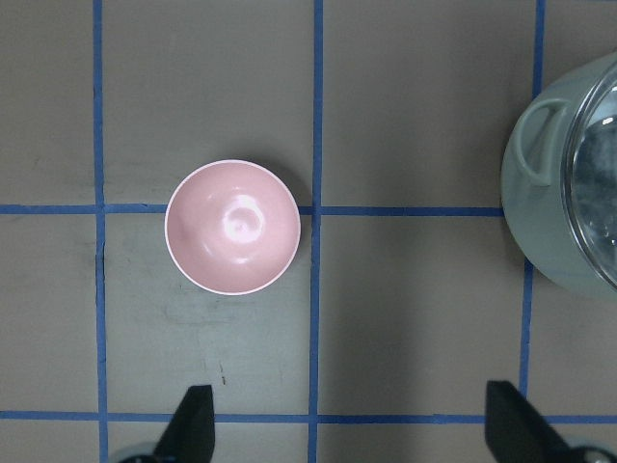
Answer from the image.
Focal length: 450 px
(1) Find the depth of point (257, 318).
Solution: 0.503 meters.
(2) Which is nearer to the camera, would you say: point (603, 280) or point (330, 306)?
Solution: Point (603, 280).
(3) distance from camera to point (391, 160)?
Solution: 0.493 meters.
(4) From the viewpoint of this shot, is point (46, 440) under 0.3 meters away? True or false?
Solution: False.
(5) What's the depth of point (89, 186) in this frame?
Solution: 0.494 meters.
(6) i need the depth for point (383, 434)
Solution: 0.512 meters.
